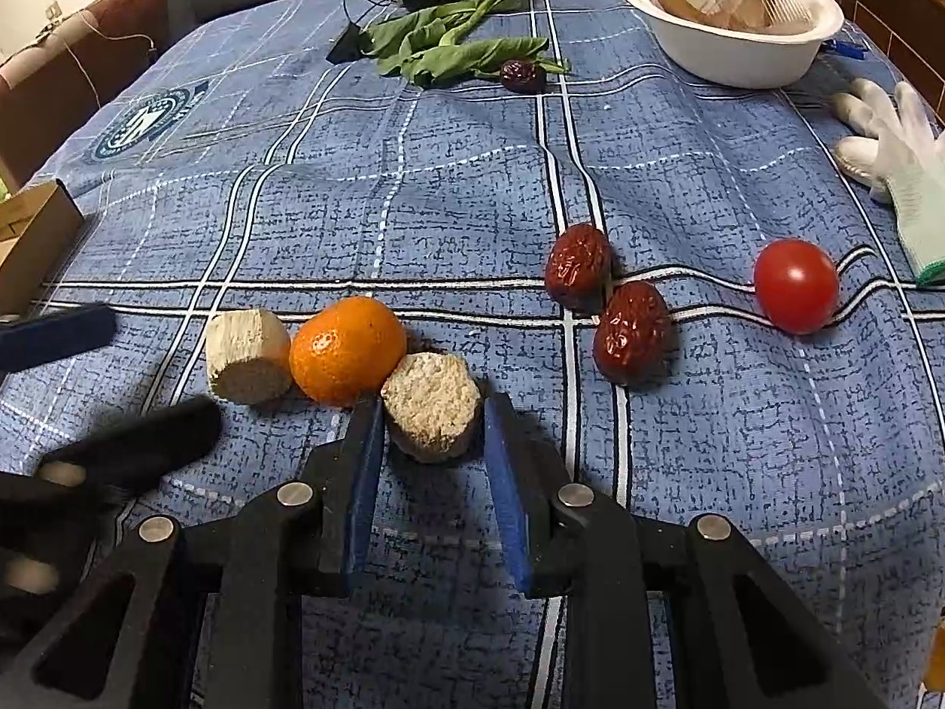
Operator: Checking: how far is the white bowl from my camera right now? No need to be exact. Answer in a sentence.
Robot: The white bowl sits about 0.19 m away.
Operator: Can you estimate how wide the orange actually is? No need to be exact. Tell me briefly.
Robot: Just about 0.03 m.
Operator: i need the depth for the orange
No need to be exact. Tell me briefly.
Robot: Looks like 0.12 m.
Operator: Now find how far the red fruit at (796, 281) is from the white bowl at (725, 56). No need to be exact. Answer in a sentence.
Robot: That's roughly 0.15 m.
